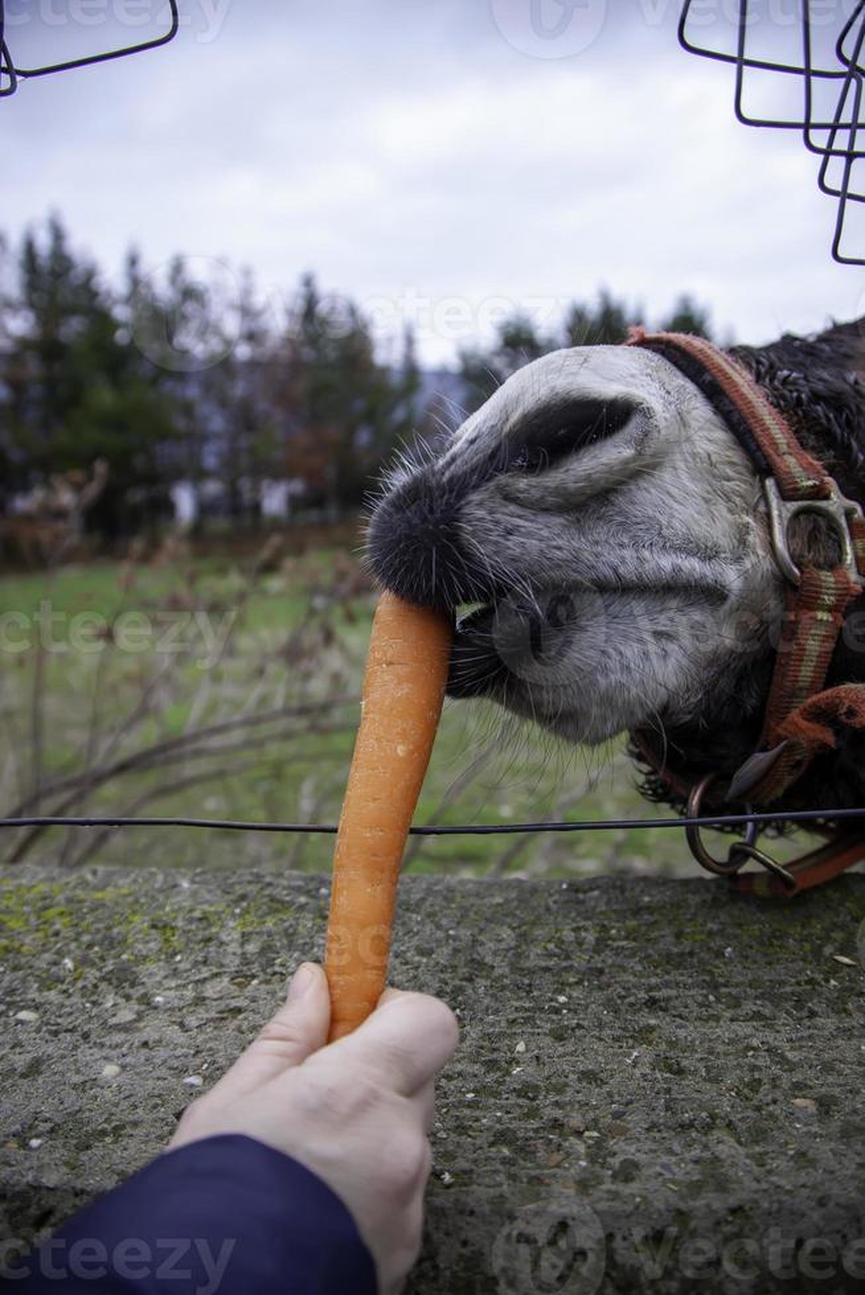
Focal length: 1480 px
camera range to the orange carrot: 0.523 m
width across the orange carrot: 0.024 m
